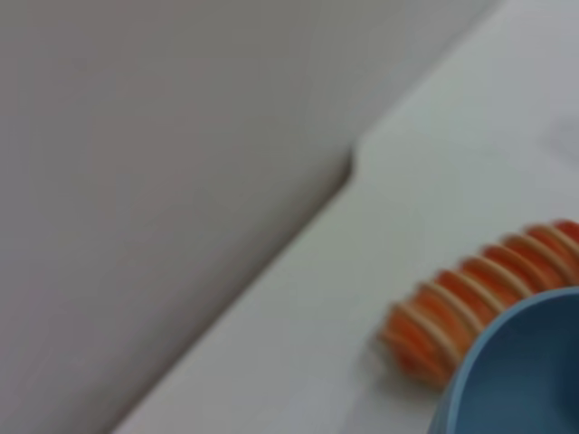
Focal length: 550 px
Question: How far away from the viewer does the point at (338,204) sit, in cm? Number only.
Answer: 43.4

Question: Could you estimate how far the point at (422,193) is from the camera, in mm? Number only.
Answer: 429

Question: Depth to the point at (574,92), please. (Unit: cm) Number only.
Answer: 49.0

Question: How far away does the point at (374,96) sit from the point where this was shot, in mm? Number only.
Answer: 472

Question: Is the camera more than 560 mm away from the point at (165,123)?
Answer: No.

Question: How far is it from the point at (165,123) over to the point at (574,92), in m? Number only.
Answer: 0.378

